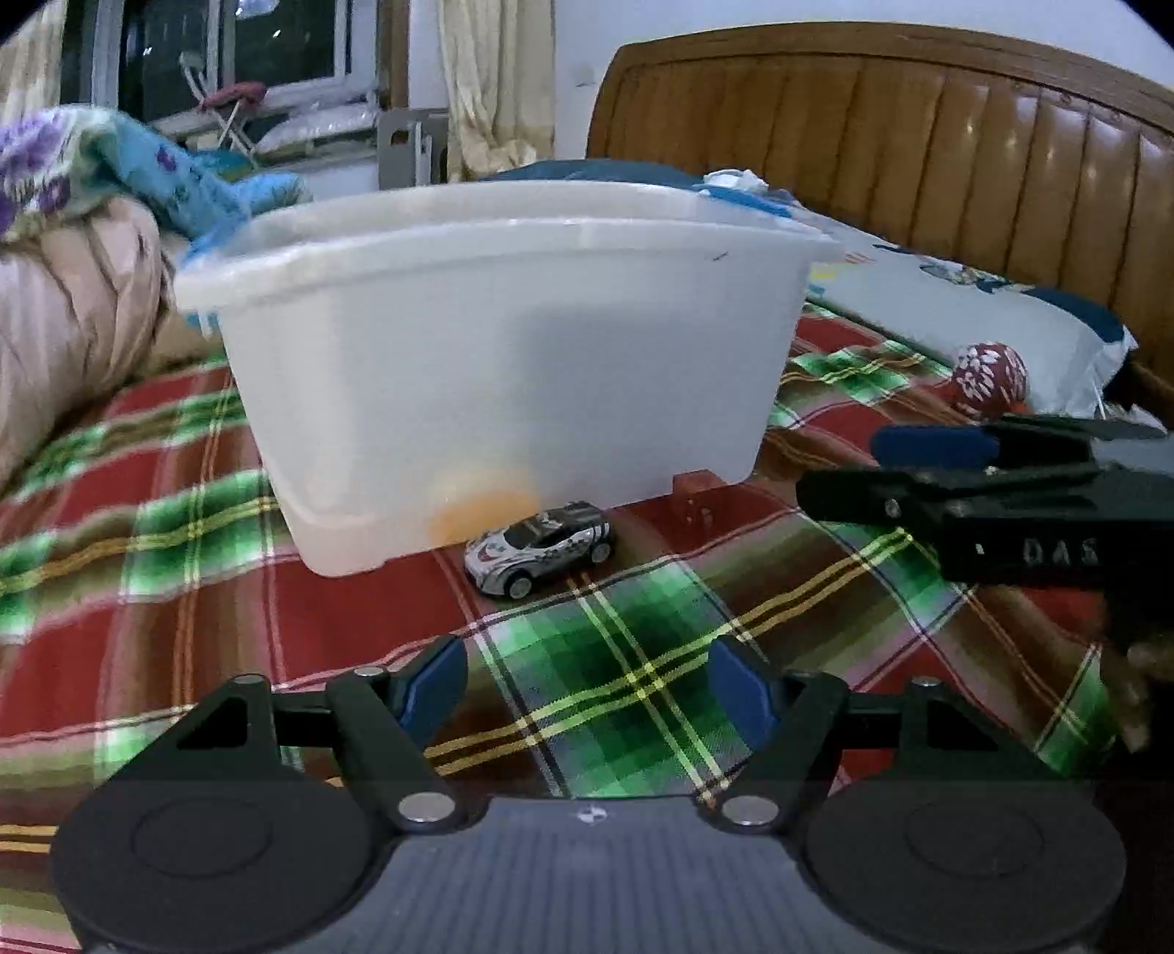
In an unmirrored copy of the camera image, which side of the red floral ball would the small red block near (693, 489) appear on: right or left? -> left
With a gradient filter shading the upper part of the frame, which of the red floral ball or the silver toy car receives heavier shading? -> the red floral ball
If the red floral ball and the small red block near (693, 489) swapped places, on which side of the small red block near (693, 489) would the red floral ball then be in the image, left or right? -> left
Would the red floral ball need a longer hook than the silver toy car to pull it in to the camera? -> yes
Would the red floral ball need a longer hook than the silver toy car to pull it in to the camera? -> yes
